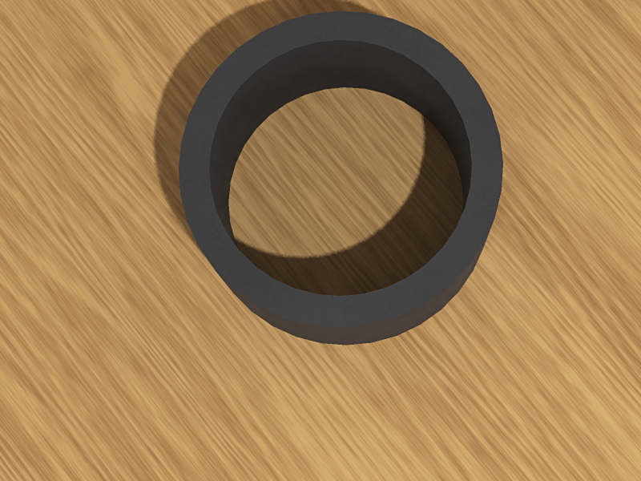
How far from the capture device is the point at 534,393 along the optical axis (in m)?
0.426

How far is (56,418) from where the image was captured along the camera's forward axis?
0.432 m

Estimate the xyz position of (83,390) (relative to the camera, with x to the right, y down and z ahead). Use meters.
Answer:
(-0.076, 0.048, 0.434)

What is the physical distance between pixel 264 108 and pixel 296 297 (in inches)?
3.04

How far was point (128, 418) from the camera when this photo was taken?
431 millimetres

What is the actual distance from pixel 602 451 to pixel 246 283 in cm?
12.6

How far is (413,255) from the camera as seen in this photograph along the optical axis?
1.431 feet

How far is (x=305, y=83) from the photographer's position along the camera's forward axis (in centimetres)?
43.6

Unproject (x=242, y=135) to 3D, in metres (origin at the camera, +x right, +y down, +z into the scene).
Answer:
(-0.025, -0.034, 0.435)

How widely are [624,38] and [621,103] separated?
0.87 inches

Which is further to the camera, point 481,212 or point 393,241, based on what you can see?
point 393,241

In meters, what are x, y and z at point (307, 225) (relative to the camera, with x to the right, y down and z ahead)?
(-0.004, -0.005, 0.440)

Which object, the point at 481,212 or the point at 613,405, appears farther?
the point at 613,405

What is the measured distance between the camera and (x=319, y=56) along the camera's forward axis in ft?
1.357

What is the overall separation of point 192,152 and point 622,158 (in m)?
0.141

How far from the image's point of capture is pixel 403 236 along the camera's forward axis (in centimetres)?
43.7

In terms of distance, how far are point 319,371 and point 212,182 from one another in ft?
0.240

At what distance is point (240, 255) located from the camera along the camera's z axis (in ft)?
1.279

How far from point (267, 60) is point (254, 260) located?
0.071 metres

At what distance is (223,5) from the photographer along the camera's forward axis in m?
0.455
